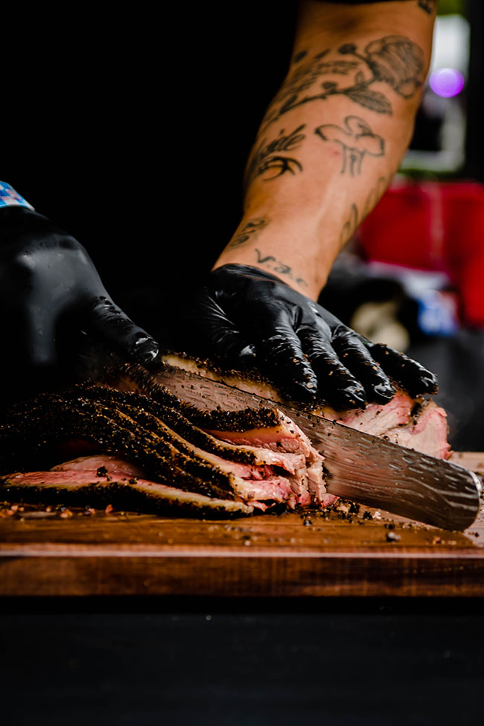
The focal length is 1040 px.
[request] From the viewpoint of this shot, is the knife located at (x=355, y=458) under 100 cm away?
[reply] yes
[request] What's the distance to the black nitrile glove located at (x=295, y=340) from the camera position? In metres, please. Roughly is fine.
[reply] roughly 0.71 m
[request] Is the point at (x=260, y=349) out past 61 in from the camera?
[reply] no
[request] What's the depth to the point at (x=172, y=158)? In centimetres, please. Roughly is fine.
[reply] roughly 93 cm
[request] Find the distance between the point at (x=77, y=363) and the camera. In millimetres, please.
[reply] roughly 729 mm
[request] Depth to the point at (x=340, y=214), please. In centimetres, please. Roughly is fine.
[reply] roughly 88 cm
